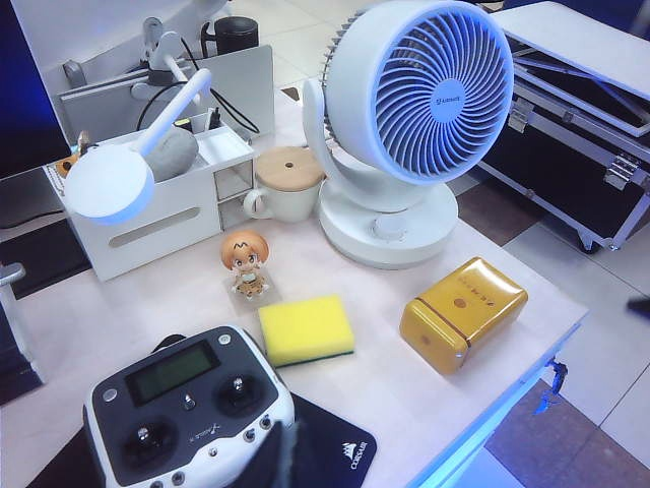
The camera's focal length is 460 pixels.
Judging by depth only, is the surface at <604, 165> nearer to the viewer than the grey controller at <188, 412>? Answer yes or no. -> no
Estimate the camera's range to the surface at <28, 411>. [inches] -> 18.8 in
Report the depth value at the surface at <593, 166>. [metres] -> 1.637 m
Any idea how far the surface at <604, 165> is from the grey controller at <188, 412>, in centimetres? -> 164.1 cm
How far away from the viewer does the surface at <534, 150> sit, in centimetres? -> 181.2 cm
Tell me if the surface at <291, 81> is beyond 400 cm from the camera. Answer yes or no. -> no
